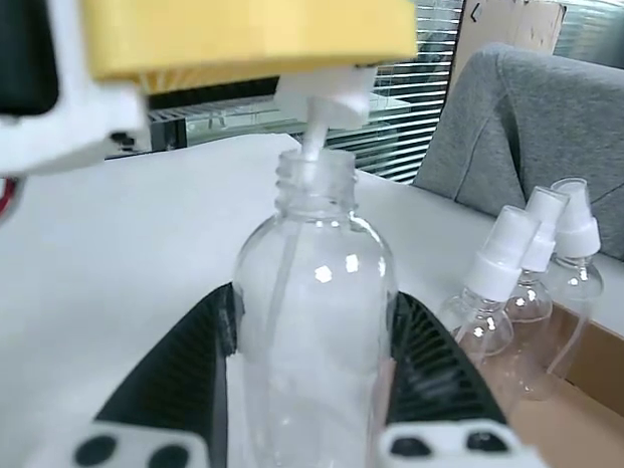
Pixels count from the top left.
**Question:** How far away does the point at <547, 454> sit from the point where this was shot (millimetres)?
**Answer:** approximately 268 mm

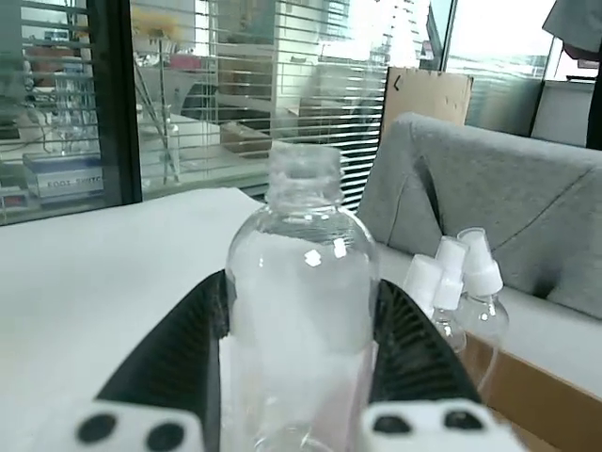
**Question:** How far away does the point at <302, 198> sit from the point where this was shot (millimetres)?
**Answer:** approximately 119 mm

